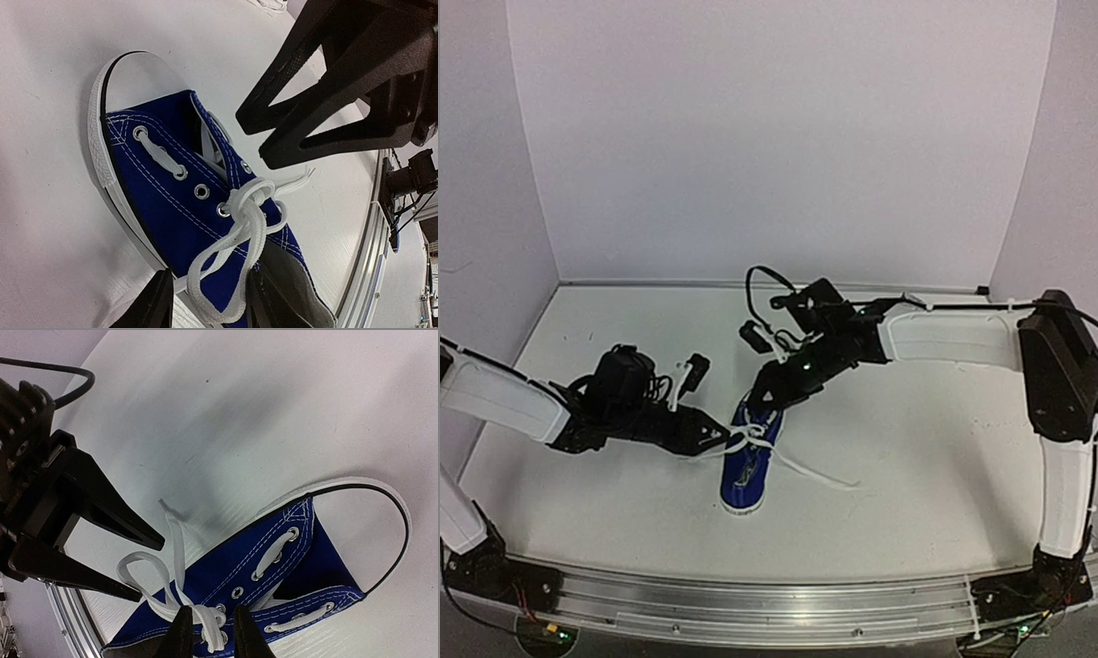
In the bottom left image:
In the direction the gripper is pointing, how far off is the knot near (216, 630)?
1.1 cm
